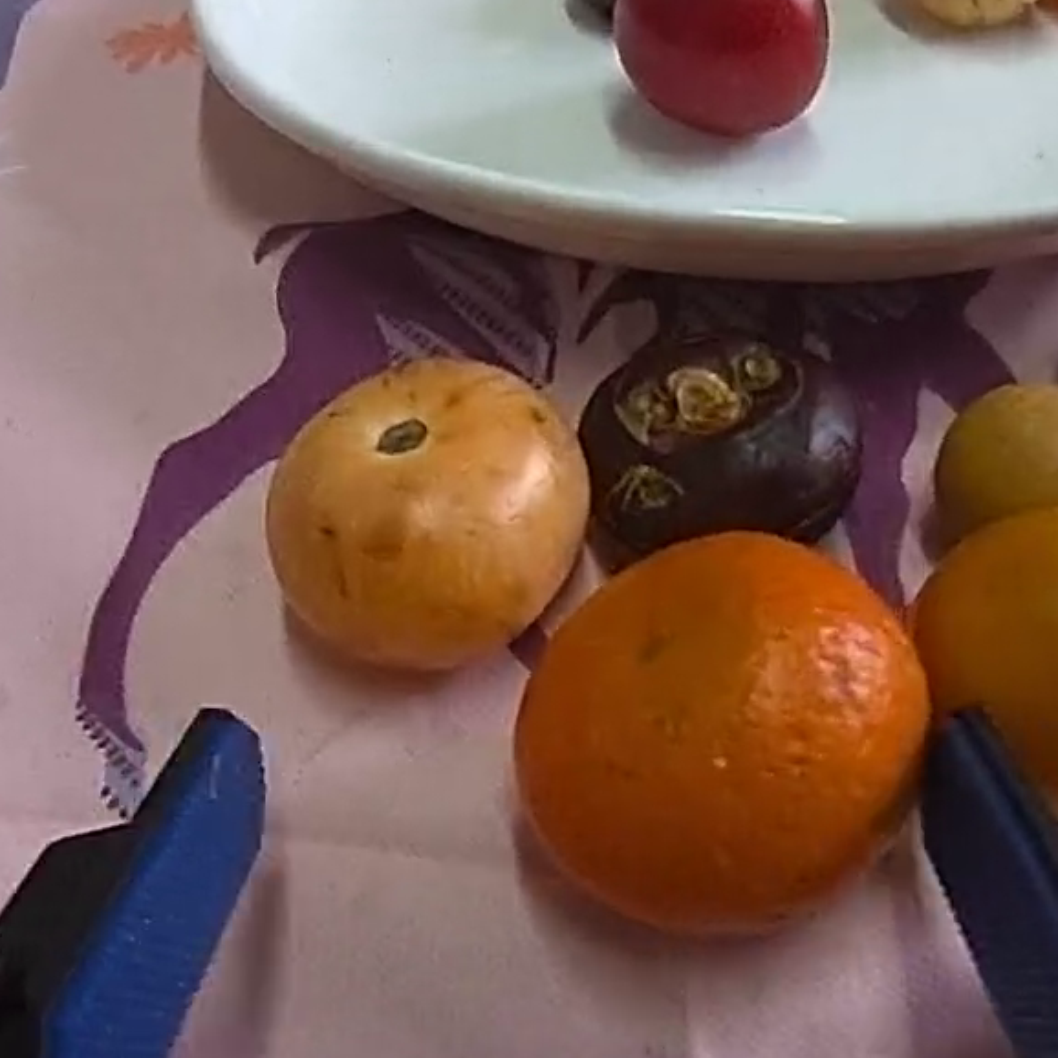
1. How wide do my fingers need to spread to hold the orange located at [718, 738]?
41 mm
2. What's the camera's distance to the white plate located at [454, 77]?
233 mm
3. Tell me how far into the scene the orange located at [718, 738] sits, measured from the camera.
107 mm
